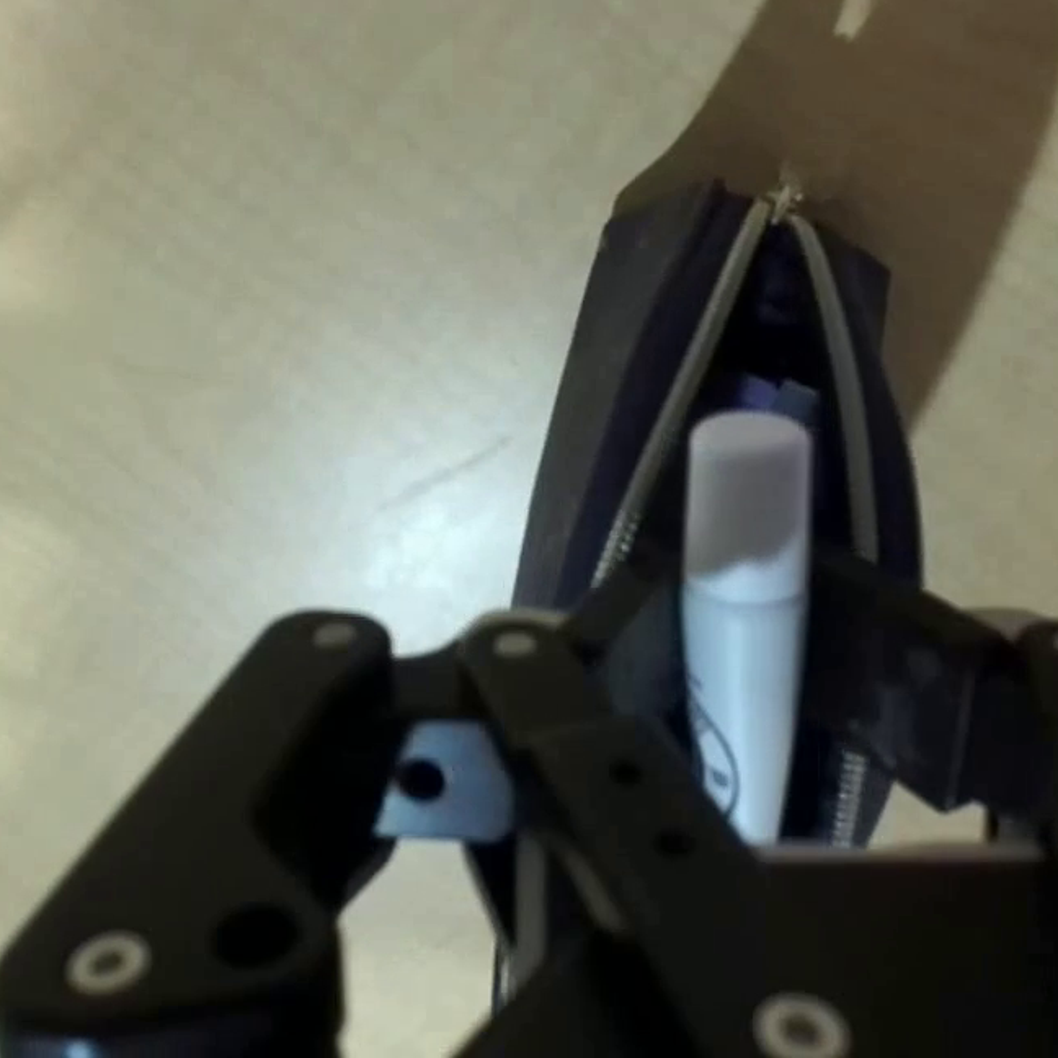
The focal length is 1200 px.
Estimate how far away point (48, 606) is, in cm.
33.1
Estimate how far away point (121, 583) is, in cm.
32.4
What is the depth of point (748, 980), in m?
0.073
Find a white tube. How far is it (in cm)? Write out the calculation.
Position in the image: (748, 534)
Edges: (682, 623), (806, 628)
Size in pixels = √((806 − 682)² + (628 − 623)²) = 124 px
Actual size ≈ 1.6 cm
Distance = focal length × actual size ÷ size in pixels = 1200 × 1.6 ÷ 124 = 15.5 cm
